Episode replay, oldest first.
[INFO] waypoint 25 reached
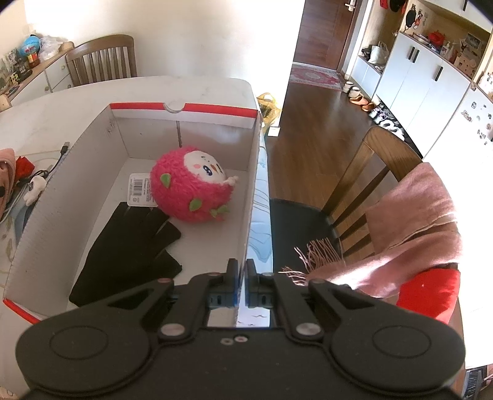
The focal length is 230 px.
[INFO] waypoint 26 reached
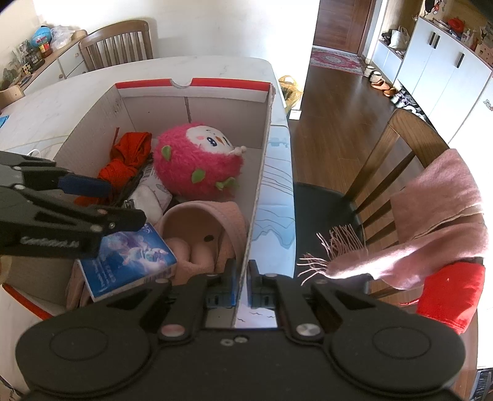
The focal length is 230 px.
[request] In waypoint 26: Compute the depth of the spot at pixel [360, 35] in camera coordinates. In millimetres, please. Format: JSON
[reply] {"result_mm": 1960}
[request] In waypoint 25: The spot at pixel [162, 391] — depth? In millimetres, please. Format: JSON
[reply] {"result_mm": 35}
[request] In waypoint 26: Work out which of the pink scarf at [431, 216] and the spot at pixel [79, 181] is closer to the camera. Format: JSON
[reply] {"result": "spot at pixel [79, 181]"}
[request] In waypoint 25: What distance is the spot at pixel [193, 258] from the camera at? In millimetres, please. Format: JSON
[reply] {"result_mm": 263}
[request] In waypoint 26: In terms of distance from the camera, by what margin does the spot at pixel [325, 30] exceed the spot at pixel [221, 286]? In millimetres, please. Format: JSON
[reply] {"result_mm": 1909}
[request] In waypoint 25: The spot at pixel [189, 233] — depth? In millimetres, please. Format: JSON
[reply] {"result_mm": 278}
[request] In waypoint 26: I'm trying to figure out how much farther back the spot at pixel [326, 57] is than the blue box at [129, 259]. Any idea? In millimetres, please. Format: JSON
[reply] {"result_mm": 1927}
